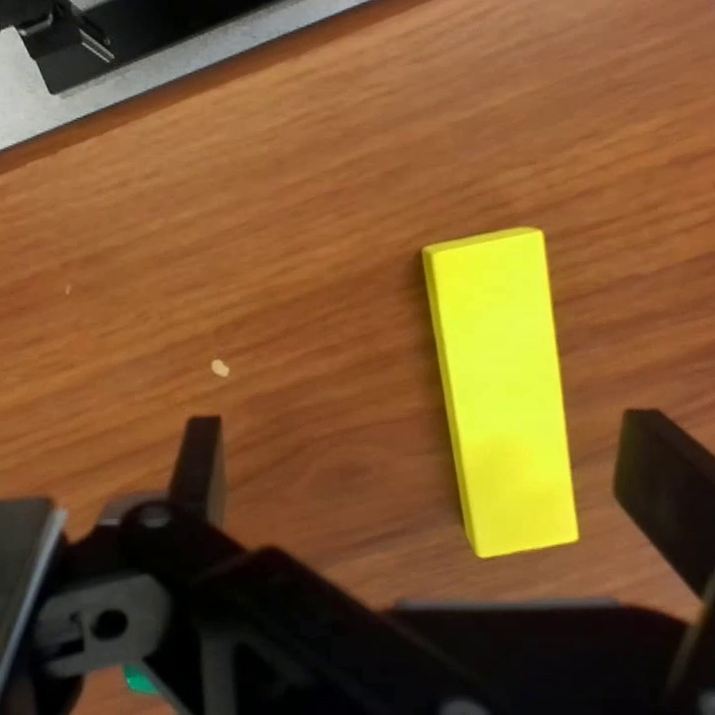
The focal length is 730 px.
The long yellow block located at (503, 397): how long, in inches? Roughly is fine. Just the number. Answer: 4
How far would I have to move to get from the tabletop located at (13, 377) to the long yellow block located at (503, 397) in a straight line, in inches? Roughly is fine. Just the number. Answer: 6
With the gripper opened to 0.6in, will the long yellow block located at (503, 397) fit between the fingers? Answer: No
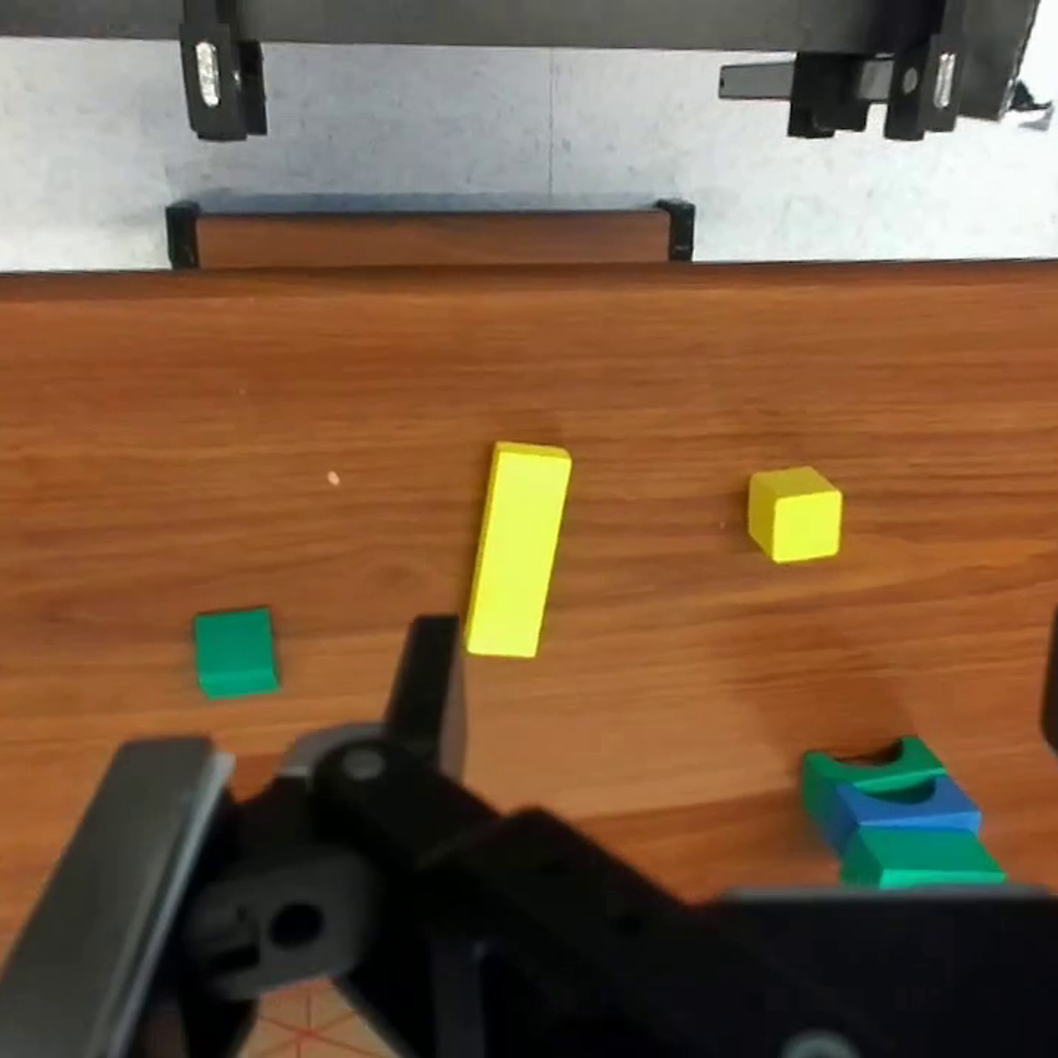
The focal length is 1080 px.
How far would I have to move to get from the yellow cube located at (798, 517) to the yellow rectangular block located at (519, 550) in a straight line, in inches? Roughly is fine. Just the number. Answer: 4
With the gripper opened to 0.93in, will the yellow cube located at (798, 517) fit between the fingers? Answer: No
